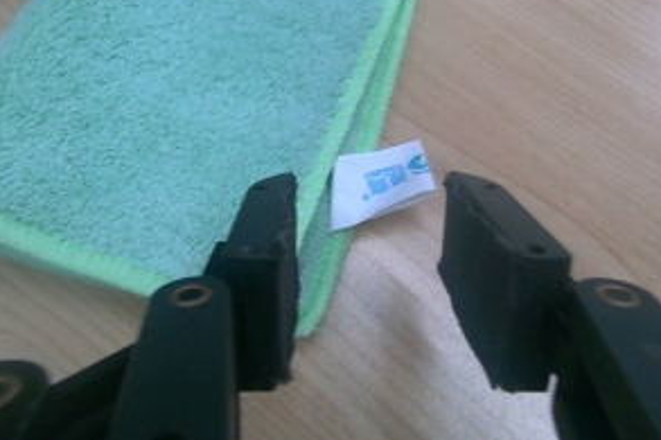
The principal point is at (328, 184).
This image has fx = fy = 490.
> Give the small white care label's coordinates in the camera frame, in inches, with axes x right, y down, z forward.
[0.7, 0.0, 5.9]
